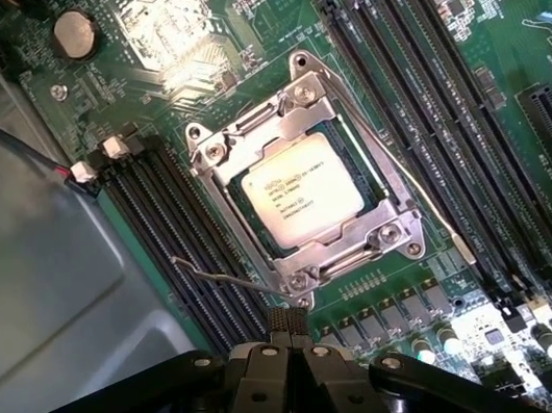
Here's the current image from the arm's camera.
Seen from the camera, the cpu at <301, 201> lies at a depth of 172 millimetres.
Point <383, 182> sits 168 millimetres from the camera.
Of the two, point <190, 310> and point <354, 109>, the farther is point <190, 310>.
The motherboard at <109, 85> lies at a distance from the cpu at <301, 201> of about 101 millimetres.
The camera sees the motherboard at <109, 85> at a depth of 180 millimetres.
The depth at point <49, 118> is 188 millimetres.
The additional distance from the camera to point <48, 152>, beyond point <178, 406>, is 91 millimetres.
Looking through the camera, point <512, 65> is about 156 millimetres away.
